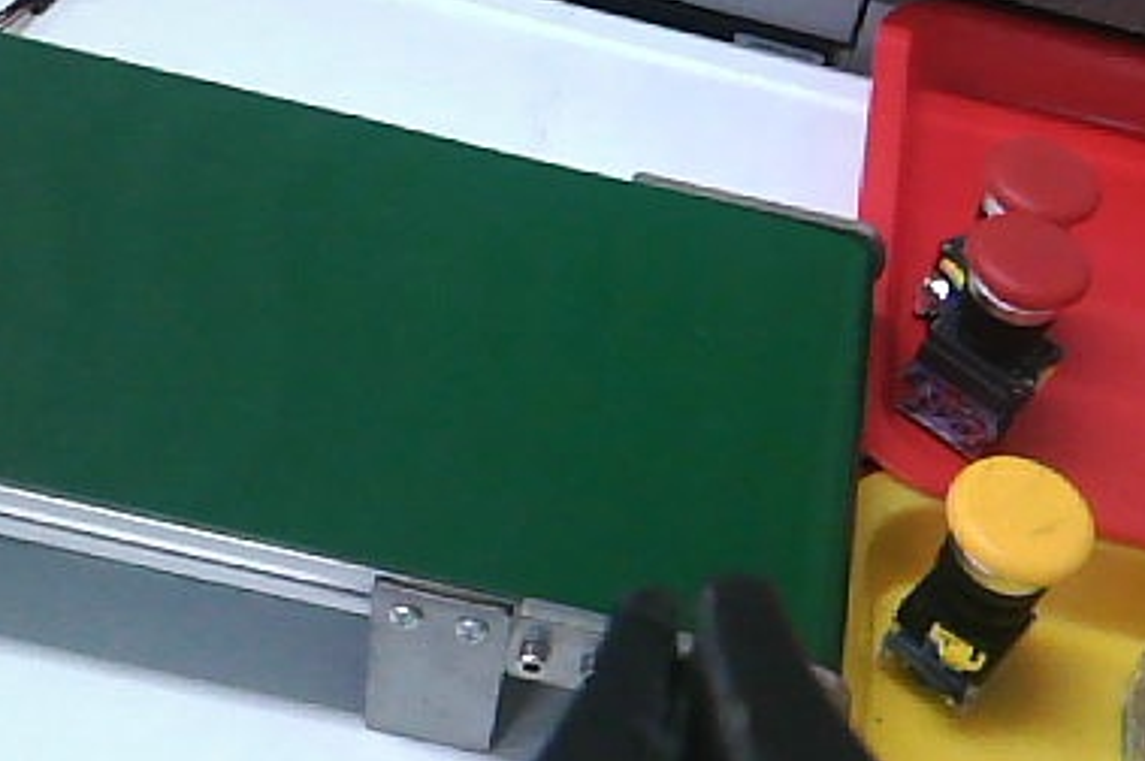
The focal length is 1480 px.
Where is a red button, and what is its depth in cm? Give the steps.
Pixel: (1034, 173)
Opposite edges: (985, 167), (1100, 191)
Size in pixels = √((1100 − 985)² + (191 − 167)²) = 117 px
Real size ≈ 3.7 cm
Depth = focal length × real size / size in pixels = 1480 × 3.7 / 117 = 46.8 cm
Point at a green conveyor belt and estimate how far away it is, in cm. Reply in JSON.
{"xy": [25, 264], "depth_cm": 38.2}
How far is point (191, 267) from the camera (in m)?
0.390
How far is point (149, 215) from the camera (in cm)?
40.0
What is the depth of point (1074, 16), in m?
0.574
